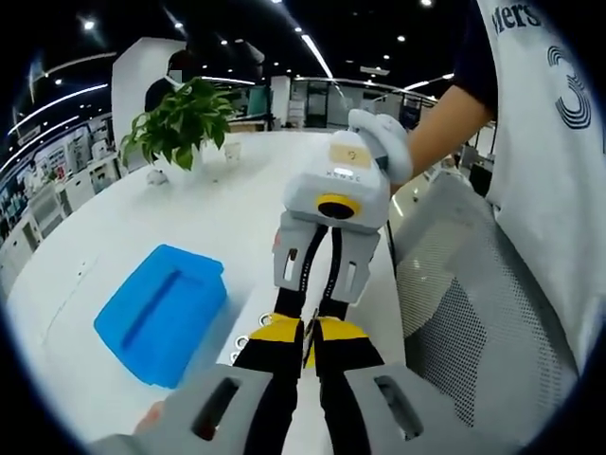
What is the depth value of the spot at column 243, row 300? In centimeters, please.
24.1 centimeters

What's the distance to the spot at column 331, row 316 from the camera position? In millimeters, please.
150 millimeters

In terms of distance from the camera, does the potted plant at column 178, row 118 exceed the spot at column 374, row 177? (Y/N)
Y

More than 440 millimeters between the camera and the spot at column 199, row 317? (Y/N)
N

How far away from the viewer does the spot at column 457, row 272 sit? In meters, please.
0.226 meters

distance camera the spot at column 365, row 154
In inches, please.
4.4 inches

